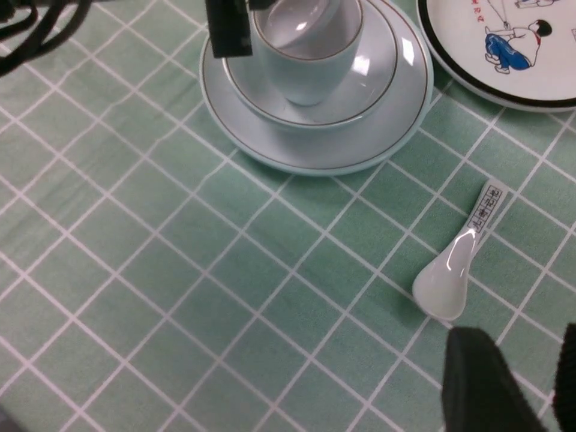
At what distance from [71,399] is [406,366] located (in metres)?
0.220

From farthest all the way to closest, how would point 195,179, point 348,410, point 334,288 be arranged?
point 195,179, point 334,288, point 348,410

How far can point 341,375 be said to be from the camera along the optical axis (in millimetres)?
365

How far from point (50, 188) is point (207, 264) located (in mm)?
131

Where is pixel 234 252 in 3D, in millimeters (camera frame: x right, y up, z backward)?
(-38, -27, -396)

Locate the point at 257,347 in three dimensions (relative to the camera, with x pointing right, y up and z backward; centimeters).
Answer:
(-2.1, -9.0, -37.2)

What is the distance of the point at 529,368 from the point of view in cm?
36.5

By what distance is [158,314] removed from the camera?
1.251ft

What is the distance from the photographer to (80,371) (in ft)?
1.208

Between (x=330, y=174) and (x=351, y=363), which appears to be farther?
(x=330, y=174)

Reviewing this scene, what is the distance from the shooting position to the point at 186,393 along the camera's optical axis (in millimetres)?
362

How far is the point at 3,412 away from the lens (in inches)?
14.19

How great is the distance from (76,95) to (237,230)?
17.1 centimetres

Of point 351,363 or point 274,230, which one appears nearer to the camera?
point 351,363

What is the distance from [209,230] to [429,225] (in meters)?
0.164

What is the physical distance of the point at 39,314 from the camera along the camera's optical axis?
382mm

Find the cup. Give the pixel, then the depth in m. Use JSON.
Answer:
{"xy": [308, 54], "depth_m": 0.353}

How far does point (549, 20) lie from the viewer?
18.25 inches
